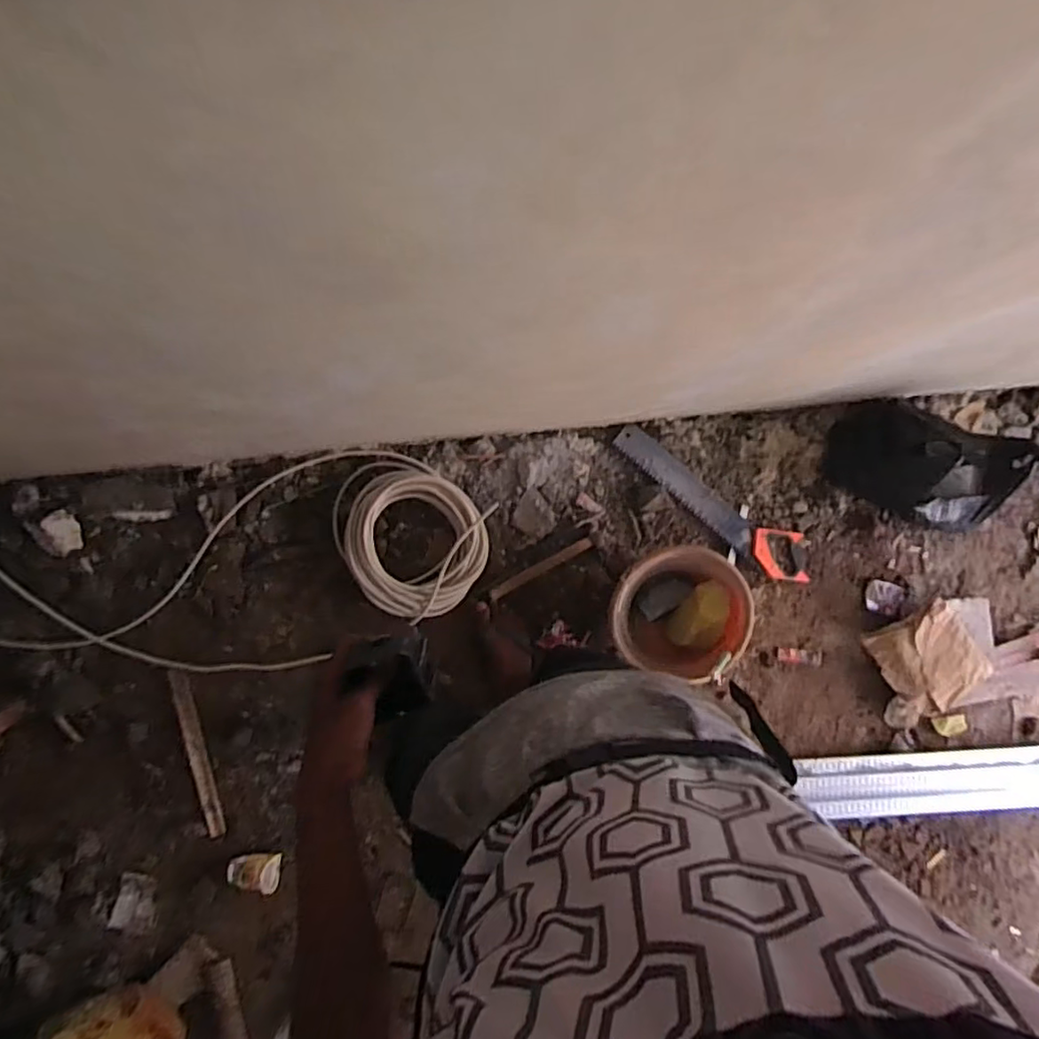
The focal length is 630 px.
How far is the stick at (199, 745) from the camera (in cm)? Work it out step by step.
Edge pixels: (175, 671), (218, 838)
Physical span ≈ 35.5 cm
Span in the image = sqrt((218 - 175)^2 + (838 - 671)^2) = 172 px
Distance from the camera = focal length * physical span / span in the image = 630 * 35.5 / 172 = 130.0 cm
